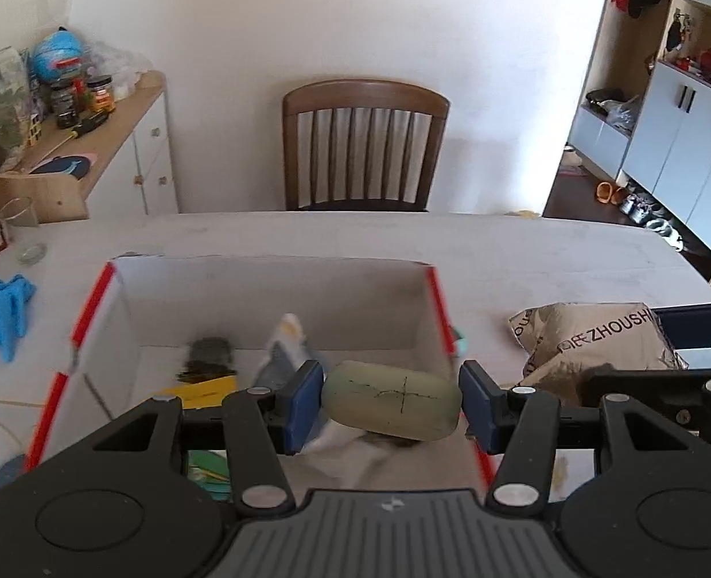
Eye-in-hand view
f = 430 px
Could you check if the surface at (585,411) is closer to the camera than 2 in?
no
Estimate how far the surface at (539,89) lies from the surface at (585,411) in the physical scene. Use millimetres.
1365 mm
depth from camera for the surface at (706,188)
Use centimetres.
168.7 cm
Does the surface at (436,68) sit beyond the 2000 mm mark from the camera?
no
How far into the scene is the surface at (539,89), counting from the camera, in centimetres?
116.8 cm
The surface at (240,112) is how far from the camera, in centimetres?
108.6 cm
